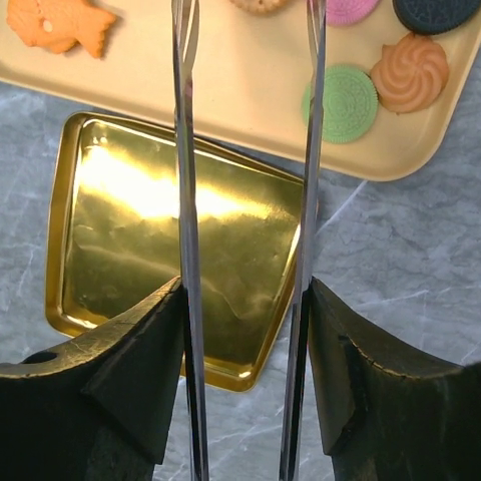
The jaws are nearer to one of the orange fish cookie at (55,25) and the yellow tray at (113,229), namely the yellow tray.
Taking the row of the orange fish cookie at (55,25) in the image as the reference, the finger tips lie below it.
